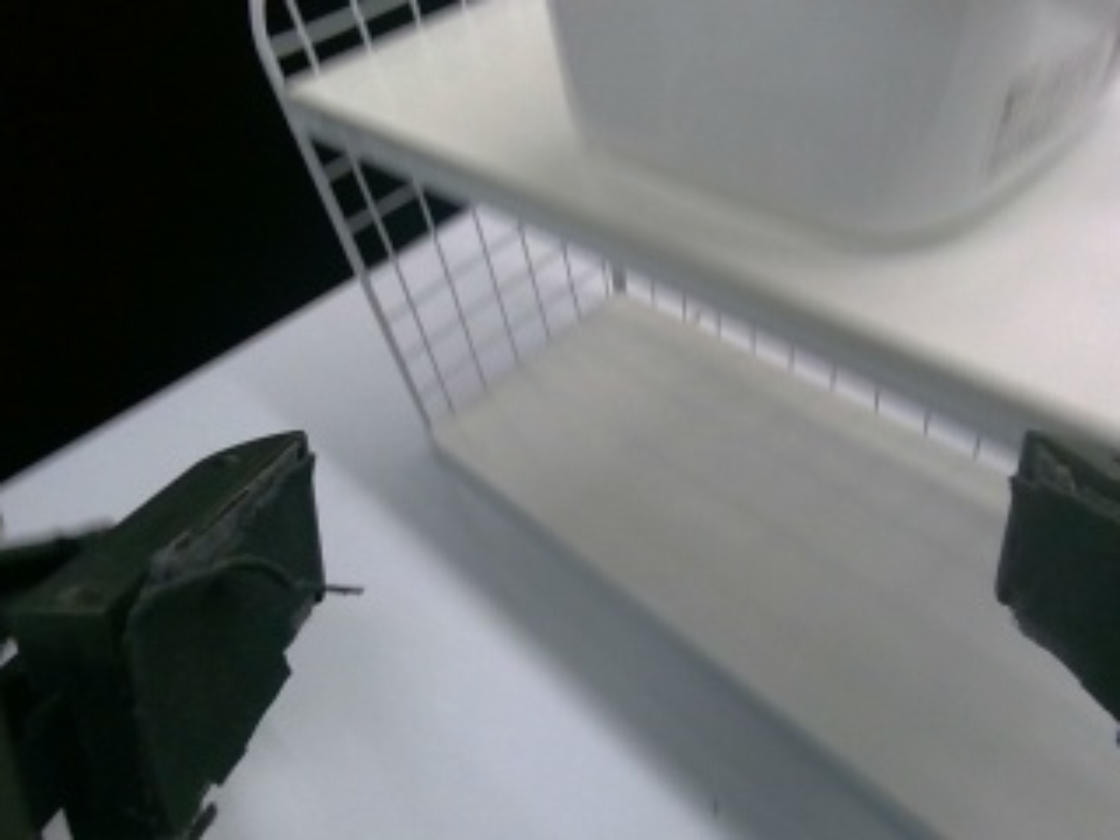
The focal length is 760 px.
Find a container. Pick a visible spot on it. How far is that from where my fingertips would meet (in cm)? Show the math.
Where the fingertips would meet: at (654, 463), depth: about 11.2 cm
Container: at (866, 113), depth: about 13.5 cm
Forward = object depth - fingertip depth = 13.5 - 11.2 = 2.3 cm
Right of the fingertips: about 4.0 cm
Down from the fingertips: about -6.1 cm
Total distance = sqrt(forward^2 + right^2 + down^2) = sqrt(2.3^2 + 4.0^2 + (-6.1)^2) = 7.6 cm
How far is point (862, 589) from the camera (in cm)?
31.0
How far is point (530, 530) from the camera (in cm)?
37.9
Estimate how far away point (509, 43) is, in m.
0.284
